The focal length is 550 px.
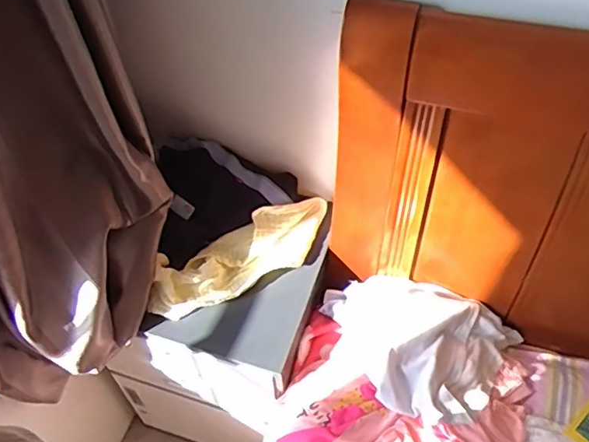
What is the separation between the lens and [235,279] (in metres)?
1.02

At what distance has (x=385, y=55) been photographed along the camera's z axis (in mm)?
768

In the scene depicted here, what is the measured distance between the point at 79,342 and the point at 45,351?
0.05m

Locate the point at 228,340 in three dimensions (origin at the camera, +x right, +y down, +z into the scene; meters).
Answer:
(-0.115, 0.209, 0.966)

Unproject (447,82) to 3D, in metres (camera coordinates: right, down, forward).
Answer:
(0.213, -0.191, 0.767)

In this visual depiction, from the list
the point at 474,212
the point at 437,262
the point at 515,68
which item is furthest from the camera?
the point at 437,262

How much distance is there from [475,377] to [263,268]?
1.366ft

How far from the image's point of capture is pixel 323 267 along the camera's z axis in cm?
106.3

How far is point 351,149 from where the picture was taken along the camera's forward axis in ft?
3.00

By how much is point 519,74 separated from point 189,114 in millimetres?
618

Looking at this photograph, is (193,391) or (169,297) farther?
(193,391)

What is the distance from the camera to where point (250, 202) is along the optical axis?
1058 millimetres

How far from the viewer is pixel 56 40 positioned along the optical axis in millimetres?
798

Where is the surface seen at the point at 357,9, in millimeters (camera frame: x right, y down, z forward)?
(85, -287, 751)

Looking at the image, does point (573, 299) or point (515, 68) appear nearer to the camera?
point (515, 68)

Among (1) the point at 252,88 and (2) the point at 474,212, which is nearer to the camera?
(2) the point at 474,212

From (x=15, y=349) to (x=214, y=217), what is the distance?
1.344 ft

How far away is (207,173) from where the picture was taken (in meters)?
1.07

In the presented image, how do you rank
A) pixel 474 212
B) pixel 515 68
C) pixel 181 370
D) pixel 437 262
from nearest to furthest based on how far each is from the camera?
1. pixel 515 68
2. pixel 474 212
3. pixel 437 262
4. pixel 181 370

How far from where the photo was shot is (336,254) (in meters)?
1.08

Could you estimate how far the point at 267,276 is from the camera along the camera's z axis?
3.320ft

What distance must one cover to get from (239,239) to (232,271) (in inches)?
2.57
